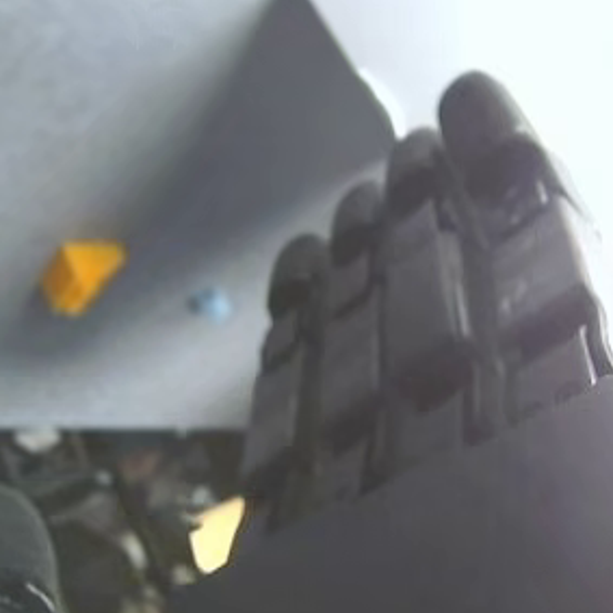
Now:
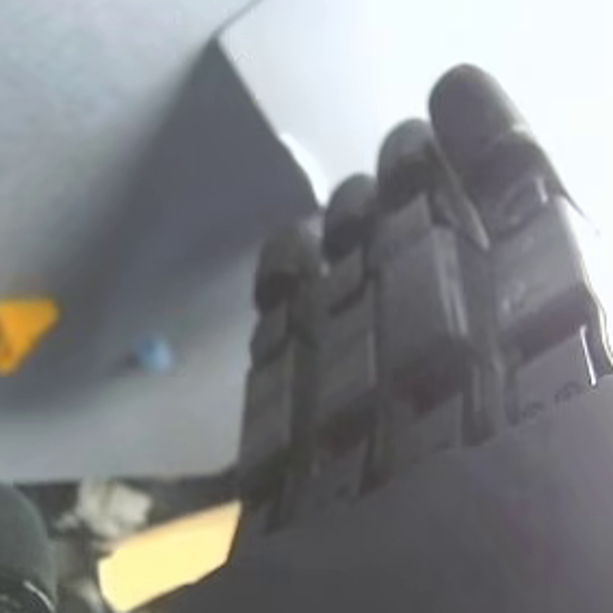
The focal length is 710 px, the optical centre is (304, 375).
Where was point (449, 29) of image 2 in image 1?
out of view
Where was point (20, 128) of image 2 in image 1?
[100, 65]
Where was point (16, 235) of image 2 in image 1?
[90, 175]
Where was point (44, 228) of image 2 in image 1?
[116, 169]
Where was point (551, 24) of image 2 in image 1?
out of view
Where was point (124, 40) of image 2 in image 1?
out of view
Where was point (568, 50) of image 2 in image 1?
out of view
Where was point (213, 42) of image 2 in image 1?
out of view
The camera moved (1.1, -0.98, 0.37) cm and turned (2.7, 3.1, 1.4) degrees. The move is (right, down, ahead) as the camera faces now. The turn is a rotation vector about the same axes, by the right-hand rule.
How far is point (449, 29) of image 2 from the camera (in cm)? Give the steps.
Match in image 1: out of view, so can't triangulate
Depth ≈ 23.4 cm
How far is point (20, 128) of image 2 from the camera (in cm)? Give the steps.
Match in image 1: (100, 65)
Lens distortion: small
Without the rotation = (100, 65) rotated by (-2.7, -3.1, -1.4) degrees = (55, 105)
Shift in x = 55 − 20 = 35 px
Pixels from centre = 55 − 304 = -249 px
Depth = (focal length × move right − pixels from centre × move ahead) ÷ shift = (710 × 1.1 − (-249) × 0.37) ÷ 35 = (781 − (-92.13)) ÷ 35 = 873.13 ÷ 35 = 24.9 cm
